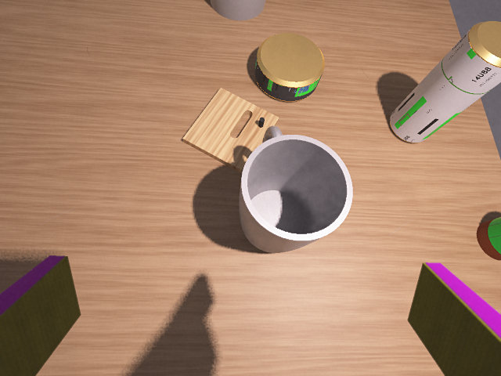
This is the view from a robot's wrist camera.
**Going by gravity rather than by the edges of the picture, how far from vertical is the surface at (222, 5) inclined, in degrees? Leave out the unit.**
6

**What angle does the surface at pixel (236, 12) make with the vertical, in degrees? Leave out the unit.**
6

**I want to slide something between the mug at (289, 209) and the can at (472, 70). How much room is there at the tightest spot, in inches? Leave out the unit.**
6.0

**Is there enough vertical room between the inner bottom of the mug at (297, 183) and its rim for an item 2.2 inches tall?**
Yes.

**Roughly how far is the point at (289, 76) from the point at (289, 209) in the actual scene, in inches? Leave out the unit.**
6.2

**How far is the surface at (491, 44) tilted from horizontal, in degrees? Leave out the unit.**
0

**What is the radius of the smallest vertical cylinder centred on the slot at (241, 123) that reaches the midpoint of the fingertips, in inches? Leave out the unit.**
7.4

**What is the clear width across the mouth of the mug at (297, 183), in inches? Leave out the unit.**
2.9

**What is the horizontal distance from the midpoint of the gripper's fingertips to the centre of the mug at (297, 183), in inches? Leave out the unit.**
3.3

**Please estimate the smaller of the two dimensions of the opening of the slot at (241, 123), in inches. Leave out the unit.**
0.4

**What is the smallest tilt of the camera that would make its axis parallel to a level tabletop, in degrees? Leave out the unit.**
69

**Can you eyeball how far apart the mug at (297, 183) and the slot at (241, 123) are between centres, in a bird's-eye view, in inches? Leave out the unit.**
4.7

